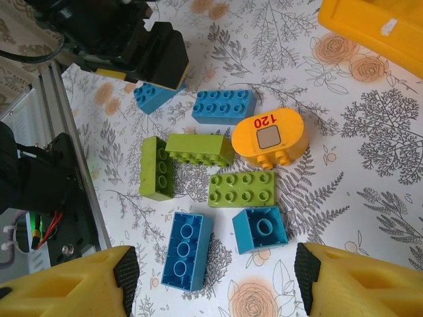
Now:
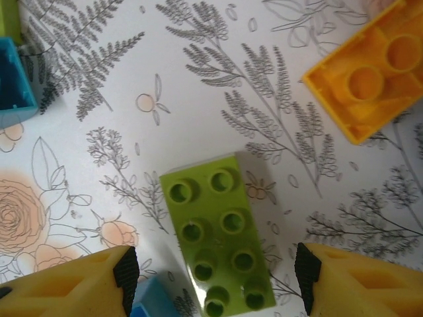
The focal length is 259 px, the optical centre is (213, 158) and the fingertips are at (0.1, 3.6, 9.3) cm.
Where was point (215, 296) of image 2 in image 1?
out of view
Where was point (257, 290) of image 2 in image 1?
out of view
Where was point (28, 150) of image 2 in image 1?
[271, 267]
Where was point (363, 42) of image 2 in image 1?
out of view
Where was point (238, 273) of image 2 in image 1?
out of view
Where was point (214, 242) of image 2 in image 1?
out of view
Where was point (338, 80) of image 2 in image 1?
out of view
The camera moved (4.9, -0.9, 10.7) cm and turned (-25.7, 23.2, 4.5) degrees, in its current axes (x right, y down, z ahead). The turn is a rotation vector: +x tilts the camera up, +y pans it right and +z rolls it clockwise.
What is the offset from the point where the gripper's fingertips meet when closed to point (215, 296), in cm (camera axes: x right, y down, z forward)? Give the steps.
Match in image 1: out of view, so can't triangulate
Estimated depth ≈ 10.0 cm
Right of the camera = (x - centre x) · depth / focal length = (215 - 213) · 10.0 / 259 = 0.1 cm
Down from the camera = (y - centre y) · depth / focal length = (296 - 158) · 10.0 / 259 = 5.3 cm
Offset = (right, down, depth) - fingertips = (0.1, 5.3, 10.0) - (0.1, 3.6, 9.3) = (0.0, 1.7, 0.7) cm
If I closed now, would that point be between the fingertips? no
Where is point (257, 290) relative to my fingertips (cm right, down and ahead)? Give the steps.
Match in image 1: out of view, so can't triangulate
Estimated depth ≈ 9.8 cm
Right of the camera = (x - centre x) · depth / focal length = (257 - 213) · 9.8 / 259 = 1.7 cm
Down from the camera = (y - centre y) · depth / focal length = (290 - 158) · 9.8 / 259 = 5.0 cm
Offset = (right, down, depth) - fingertips = (1.7, 5.0, 9.8) - (0.1, 3.6, 9.3) = (1.6, 1.4, 0.5) cm
If I closed now, would that point be between the fingertips? maybe
